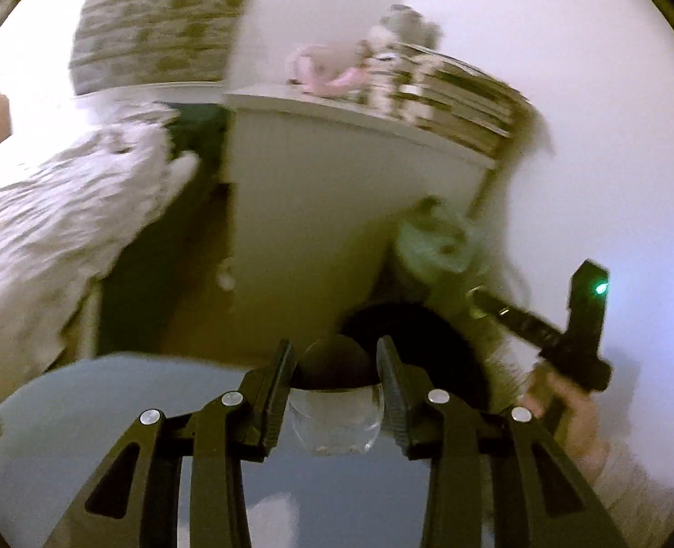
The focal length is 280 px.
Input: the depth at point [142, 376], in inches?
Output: 7.9 in
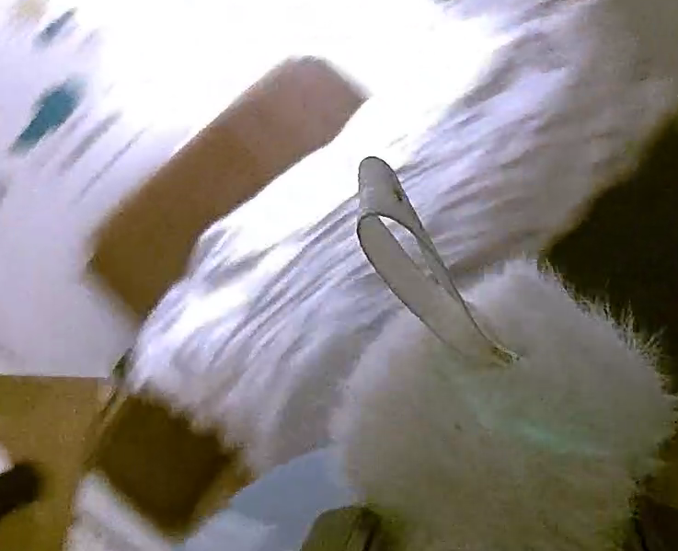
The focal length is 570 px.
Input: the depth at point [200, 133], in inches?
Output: 103.8 in
